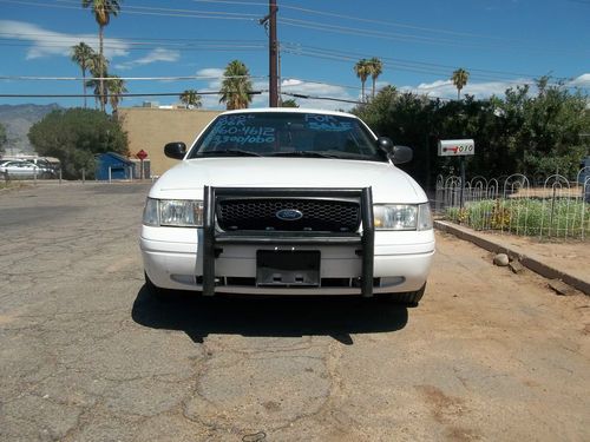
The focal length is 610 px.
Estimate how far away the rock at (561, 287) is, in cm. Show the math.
Endpoints: (549, 280), (572, 294)
Physical size ≈ 25.6 cm
Size in pixels = sqrt((572 - 549)^2 + (294 - 280)^2) = 27 px
Depth = focal length * physical size / size in pixels = 610 * 25.6 / 27 = 578.4 cm
